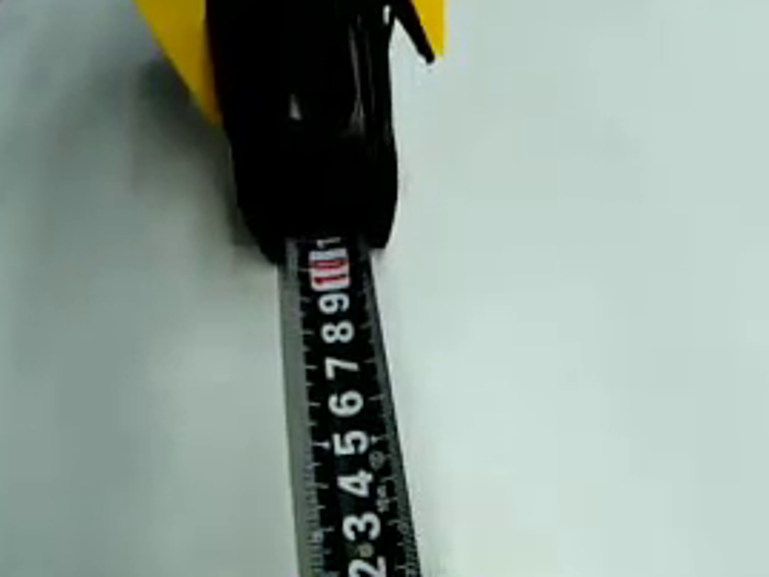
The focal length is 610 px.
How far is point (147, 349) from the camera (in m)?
0.159
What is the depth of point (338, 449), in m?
0.131
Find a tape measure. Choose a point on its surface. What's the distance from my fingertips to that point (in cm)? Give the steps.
Where the fingertips would meet: at (399, 571), depth: about 12.5 cm
Tape measure: at (338, 412), depth: about 13.6 cm
Forward = object depth - fingertip depth = 13.6 - 12.5 = 1.1 cm
Right of the fingertips: about -1.4 cm
Down from the fingertips: about -3.5 cm
Distance = sqrt(forward^2 + right^2 + down^2) = sqrt(1.1^2 + (-1.4)^2 + (-3.5)^2) = 3.9 cm
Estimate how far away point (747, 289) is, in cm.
16.3
